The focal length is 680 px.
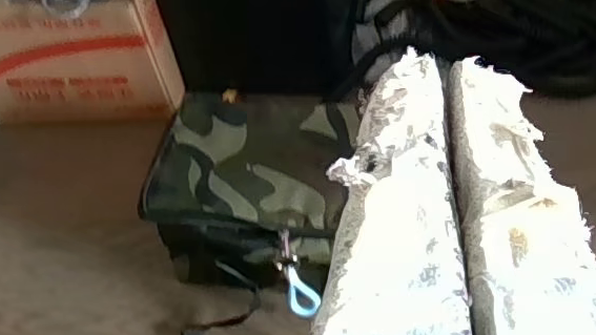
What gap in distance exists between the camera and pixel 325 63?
1.062 metres

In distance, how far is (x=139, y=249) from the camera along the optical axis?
98.4 cm

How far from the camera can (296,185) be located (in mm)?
788

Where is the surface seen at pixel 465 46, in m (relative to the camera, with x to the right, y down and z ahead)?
(0.271, -0.195, 1.063)

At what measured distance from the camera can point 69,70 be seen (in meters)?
1.076

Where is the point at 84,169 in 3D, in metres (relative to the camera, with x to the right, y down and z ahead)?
(-0.327, 0.002, 1.104)

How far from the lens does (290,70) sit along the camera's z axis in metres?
1.089

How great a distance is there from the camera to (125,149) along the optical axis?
1118 millimetres

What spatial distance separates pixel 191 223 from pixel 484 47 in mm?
559

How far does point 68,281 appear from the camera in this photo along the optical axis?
3.174ft

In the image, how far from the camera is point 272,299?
0.886 m

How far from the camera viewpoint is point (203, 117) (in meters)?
0.879

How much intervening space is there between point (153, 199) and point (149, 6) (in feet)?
1.154

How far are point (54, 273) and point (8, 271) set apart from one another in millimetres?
67

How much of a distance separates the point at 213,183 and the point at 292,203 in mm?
99

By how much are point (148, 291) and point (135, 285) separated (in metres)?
0.024

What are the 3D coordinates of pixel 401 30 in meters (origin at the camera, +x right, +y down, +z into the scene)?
(0.178, -0.234, 1.138)
